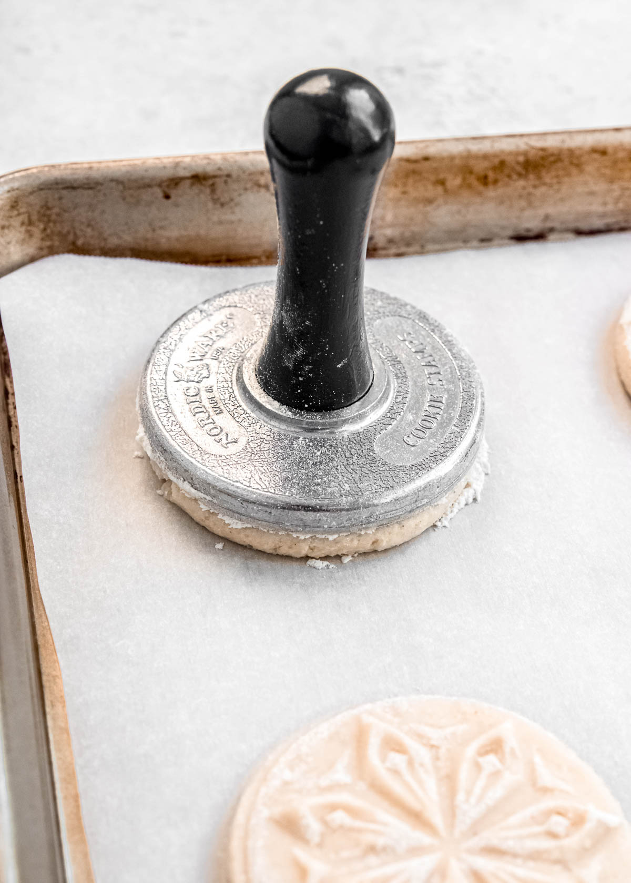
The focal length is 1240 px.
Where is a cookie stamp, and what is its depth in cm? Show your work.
Pixel: (315, 359)
Edge pixels: (308, 554), (333, 70)
Size in the image = √((333 - 308)² + (554 - 70)²) = 485 px
Real size ≈ 10.5 cm
Depth = focal length × real size / size in the image = 1240 × 10.5 / 485 = 26.8 cm
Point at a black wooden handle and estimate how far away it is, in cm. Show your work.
Pixel: (323, 236)
Edge pixels: (312, 408), (333, 69)
Size in the image = √((333 - 312)² + (408 - 69)²) = 340 px
Real size ≈ 6.8 cm
Depth = focal length × real size / size in the image = 1240 × 6.8 / 340 = 24.8 cm
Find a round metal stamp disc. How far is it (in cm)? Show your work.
Pixel: (311, 444)
Edge pixels: (139, 410), (481, 433)
Size in the image = √((481 - 139)² + (433 - 410)²) = 343 px
Real size ≈ 7.5 cm
Depth = focal length × real size / size in the image = 1240 × 7.5 / 343 = 27.1 cm
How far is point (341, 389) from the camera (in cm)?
27.3
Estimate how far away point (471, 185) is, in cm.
33.4
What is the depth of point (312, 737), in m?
0.241
